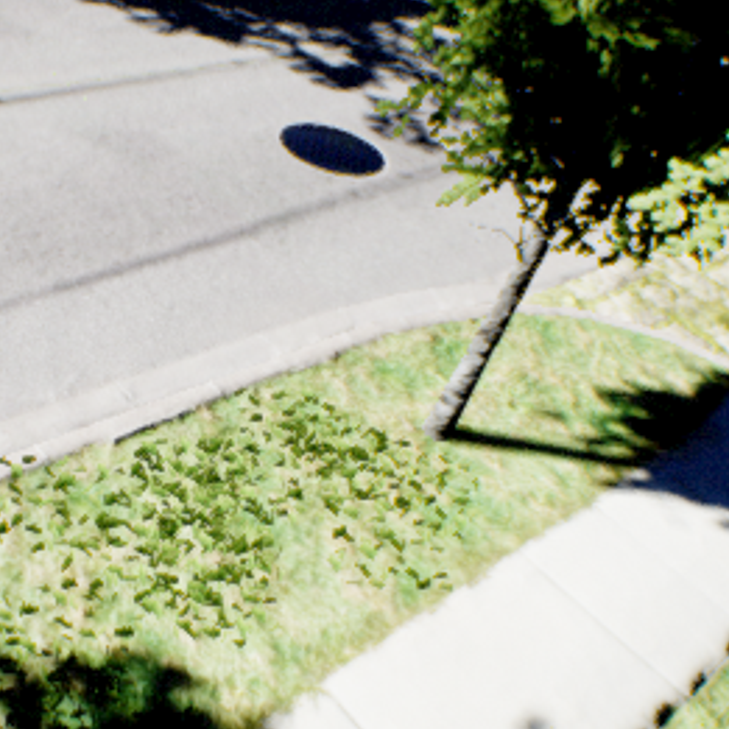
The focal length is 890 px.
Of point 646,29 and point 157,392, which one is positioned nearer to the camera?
point 646,29

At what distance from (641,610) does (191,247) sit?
14.1 ft

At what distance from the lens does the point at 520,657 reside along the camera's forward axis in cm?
505

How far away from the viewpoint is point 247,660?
438cm

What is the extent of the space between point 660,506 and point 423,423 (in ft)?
5.55

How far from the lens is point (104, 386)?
18.9ft

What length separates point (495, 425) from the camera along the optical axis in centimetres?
664

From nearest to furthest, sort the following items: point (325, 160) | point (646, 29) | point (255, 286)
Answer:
1. point (646, 29)
2. point (255, 286)
3. point (325, 160)

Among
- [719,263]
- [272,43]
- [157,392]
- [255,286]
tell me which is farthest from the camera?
[272,43]

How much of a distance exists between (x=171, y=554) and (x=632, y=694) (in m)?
2.64

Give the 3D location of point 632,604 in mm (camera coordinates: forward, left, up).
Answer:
(5683, -1564, -1469)

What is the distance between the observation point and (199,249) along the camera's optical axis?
741cm

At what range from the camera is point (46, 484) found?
4754 millimetres

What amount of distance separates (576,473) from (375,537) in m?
1.84

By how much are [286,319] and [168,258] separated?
3.60ft

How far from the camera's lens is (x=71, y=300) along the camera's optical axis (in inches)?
250

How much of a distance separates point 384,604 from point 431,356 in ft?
8.30

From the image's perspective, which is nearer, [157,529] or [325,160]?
[157,529]

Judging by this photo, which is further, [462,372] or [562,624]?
[462,372]

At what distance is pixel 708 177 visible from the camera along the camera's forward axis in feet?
13.6

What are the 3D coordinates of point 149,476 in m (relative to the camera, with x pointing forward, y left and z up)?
(5.05, 1.26, -0.65)

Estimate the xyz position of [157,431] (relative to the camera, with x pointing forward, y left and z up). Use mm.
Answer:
(5434, 1298, -421)

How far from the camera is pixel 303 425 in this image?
5808 mm
